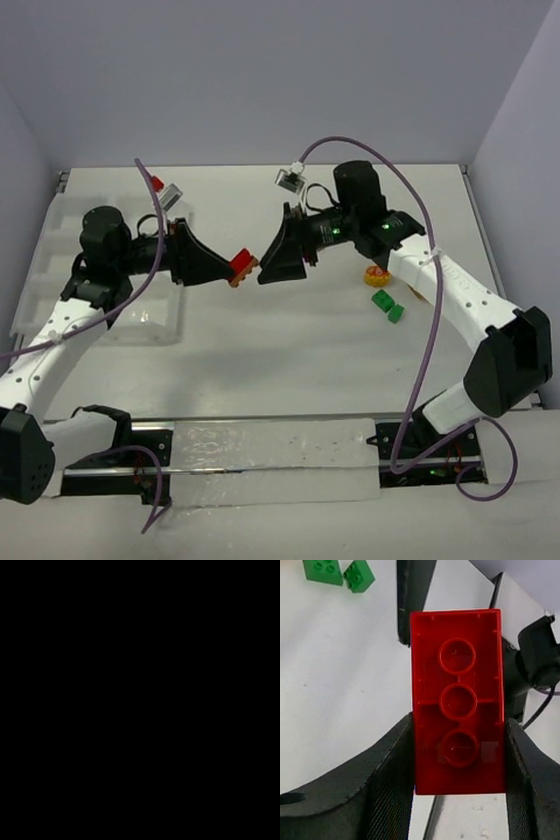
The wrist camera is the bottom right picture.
(1) Estimate how far from the lens the red brick at pixel [459, 685] is.
Solution: 136 millimeters.
(2) Estimate how far from the lens the point at [347, 608] is.
Solution: 529 millimeters.
(3) Estimate how far from the lens the point at [373, 753] is.
Solution: 110 millimeters.
(4) Estimate how far from the lens the point at [474, 721] is.
Solution: 137 millimeters.
(5) Estimate how far from the lens the point at [447, 685] is.
Solution: 140 millimeters.
(6) Estimate how far from the lens the point at [443, 825] is.
Solution: 480 millimeters.
(7) What is the distance between the camera and the point at [466, 785]?
Solution: 139 millimeters.
